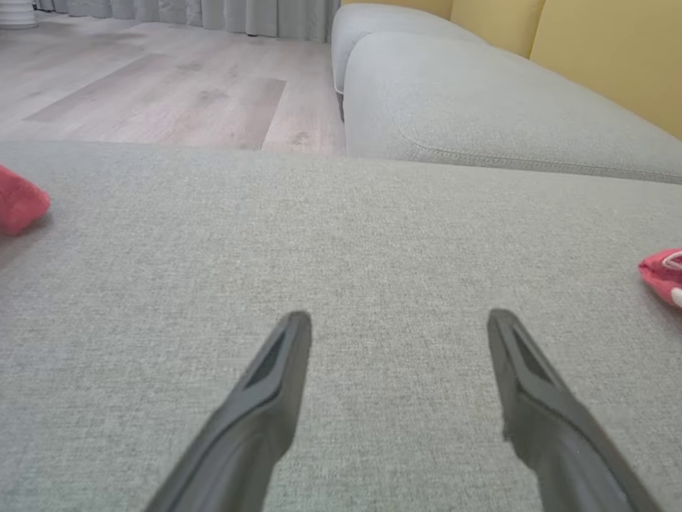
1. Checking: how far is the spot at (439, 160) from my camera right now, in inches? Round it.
24 in
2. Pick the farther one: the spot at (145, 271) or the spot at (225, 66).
the spot at (225, 66)
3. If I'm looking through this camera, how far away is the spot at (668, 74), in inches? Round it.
34 in
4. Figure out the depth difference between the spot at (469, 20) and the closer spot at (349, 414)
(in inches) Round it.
81 in
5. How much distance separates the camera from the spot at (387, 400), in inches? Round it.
7 in
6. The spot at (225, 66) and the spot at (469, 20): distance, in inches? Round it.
49 in
